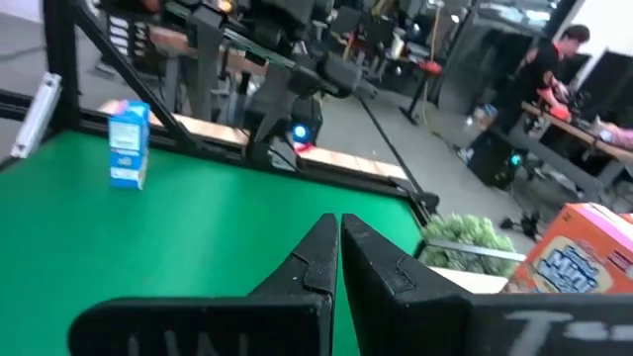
farther item, pixel column 590, row 124 vs pixel column 392, row 44	pixel column 392, row 44
farther item, pixel column 516, row 50 vs pixel column 240, row 269	pixel column 516, row 50
farther item, pixel column 161, row 281 vs pixel column 448, row 102	pixel column 448, row 102
range to pixel column 589, row 71	11.0ft
straight-line distance pixel column 448, row 102 to pixel column 161, row 281	16.4ft
pixel column 392, row 44 to pixel column 516, row 50 dist	5.6ft
